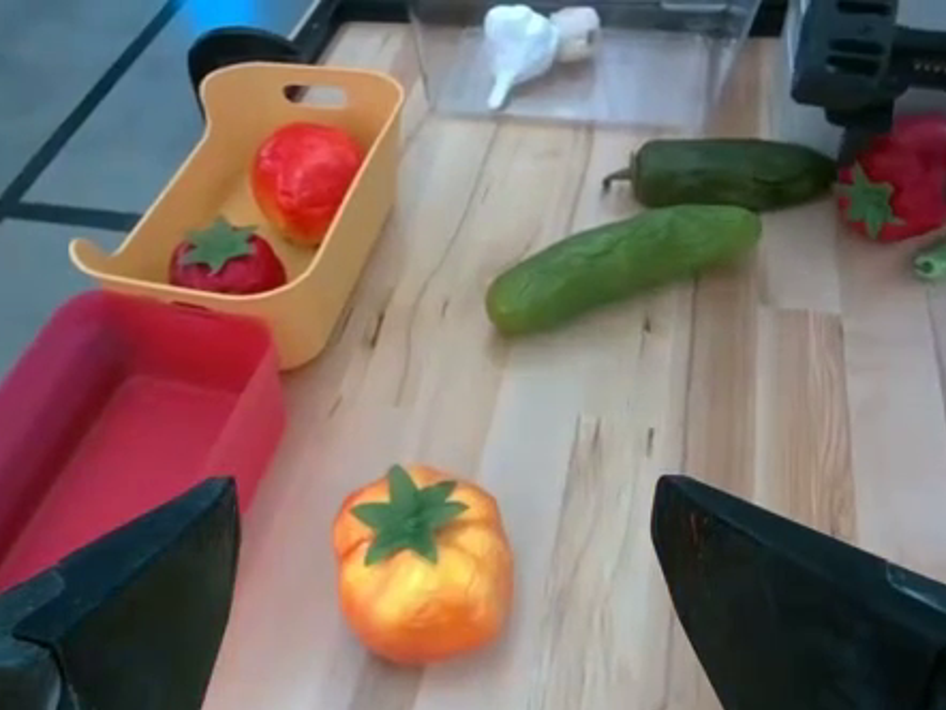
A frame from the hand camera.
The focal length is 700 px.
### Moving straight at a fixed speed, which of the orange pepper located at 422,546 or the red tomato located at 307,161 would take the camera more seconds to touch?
The red tomato.

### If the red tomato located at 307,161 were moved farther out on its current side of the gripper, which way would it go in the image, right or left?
Left.

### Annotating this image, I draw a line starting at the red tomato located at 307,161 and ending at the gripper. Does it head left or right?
Right.

